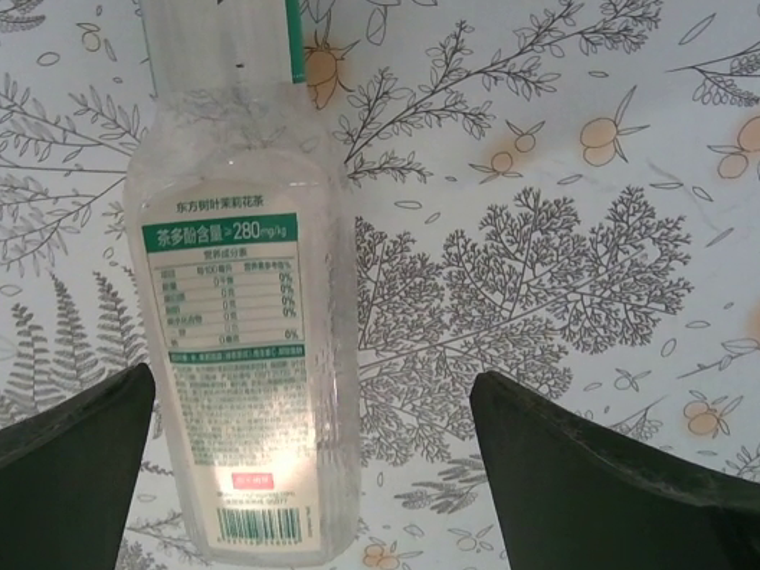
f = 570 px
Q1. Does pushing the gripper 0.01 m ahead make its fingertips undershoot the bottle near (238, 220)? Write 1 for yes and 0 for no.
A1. 1

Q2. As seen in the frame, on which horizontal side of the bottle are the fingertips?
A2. right

